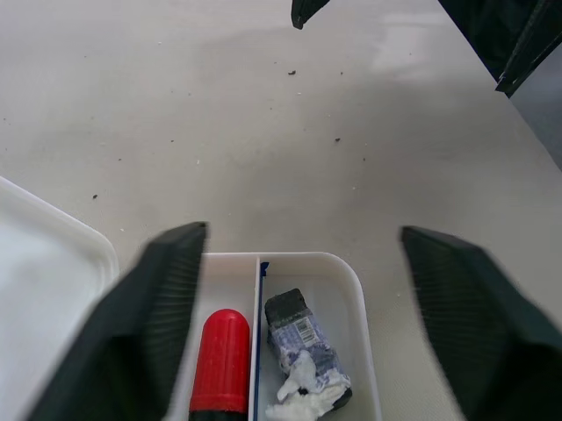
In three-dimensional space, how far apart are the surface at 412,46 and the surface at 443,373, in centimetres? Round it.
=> Roughly 25 cm in a straight line.
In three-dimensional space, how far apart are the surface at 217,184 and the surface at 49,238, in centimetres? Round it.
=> Roughly 8 cm in a straight line.
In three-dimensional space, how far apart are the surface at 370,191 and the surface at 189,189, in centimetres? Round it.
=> Roughly 10 cm in a straight line.
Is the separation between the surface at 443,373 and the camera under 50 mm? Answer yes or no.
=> no
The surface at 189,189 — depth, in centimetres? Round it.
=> Estimated at 19 cm.
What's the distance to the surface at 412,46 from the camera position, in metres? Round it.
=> Depth: 0.26 m.
